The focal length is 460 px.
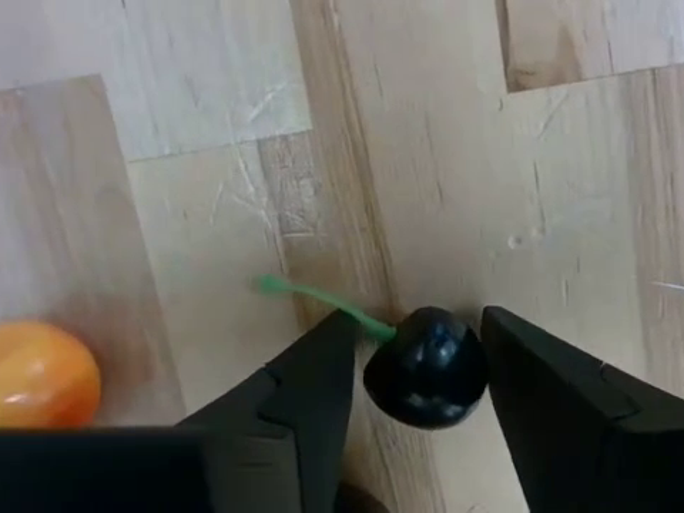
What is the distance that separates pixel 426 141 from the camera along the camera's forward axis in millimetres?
102

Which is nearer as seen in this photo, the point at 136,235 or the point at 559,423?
the point at 559,423

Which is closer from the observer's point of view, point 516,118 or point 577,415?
point 577,415

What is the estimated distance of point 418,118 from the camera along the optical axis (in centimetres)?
10.1

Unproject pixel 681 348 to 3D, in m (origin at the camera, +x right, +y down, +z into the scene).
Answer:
(0.082, 0.022, 0.105)

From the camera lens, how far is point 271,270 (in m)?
0.109

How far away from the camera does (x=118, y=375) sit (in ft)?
0.380

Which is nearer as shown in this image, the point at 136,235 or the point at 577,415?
the point at 577,415

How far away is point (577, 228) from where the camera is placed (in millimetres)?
102

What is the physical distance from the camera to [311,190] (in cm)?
10.6

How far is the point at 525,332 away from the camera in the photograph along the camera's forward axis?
0.086 metres

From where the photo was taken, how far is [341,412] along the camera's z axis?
3.43 inches

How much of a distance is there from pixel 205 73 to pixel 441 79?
5.1 cm

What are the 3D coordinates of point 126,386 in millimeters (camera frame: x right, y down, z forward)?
(-51, 31, 116)

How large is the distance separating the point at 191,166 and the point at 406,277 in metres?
0.055

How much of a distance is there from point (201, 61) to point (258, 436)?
3.35 inches

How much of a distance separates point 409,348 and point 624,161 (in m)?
0.065
